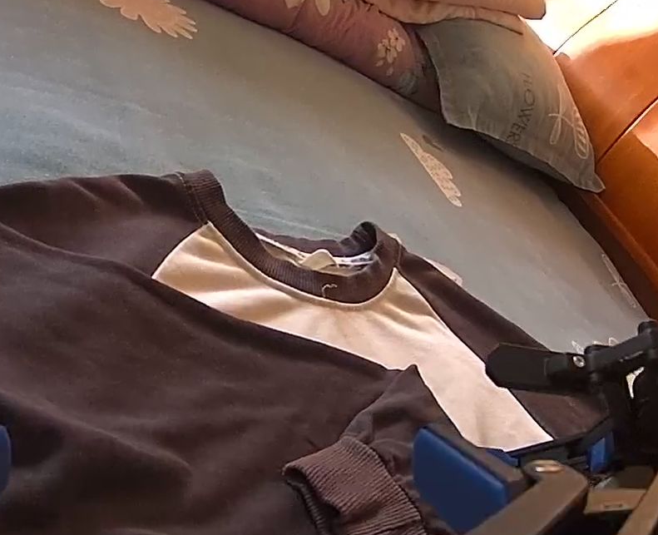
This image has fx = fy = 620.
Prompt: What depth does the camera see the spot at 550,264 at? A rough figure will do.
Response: ~792 mm.

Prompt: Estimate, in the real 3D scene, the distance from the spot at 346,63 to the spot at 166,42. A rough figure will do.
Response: ~408 mm.

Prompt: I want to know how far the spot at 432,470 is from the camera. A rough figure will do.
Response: ~132 mm.

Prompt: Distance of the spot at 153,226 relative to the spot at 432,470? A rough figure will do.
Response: ~233 mm.

